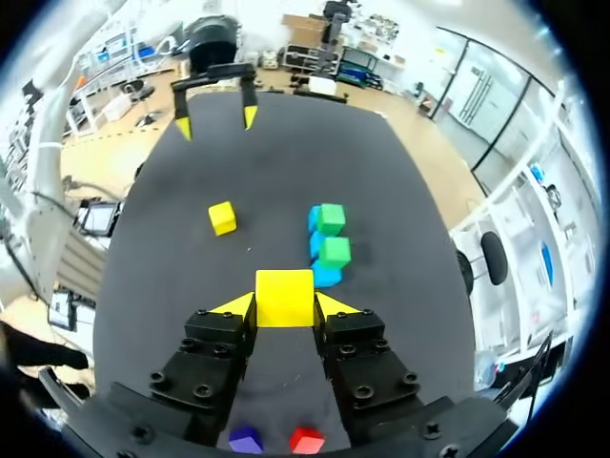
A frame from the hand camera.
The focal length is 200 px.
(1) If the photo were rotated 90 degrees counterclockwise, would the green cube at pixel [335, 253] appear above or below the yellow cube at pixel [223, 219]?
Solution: Above.
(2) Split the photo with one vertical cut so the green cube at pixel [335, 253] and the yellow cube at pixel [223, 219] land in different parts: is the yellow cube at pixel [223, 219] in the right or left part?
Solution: Left.
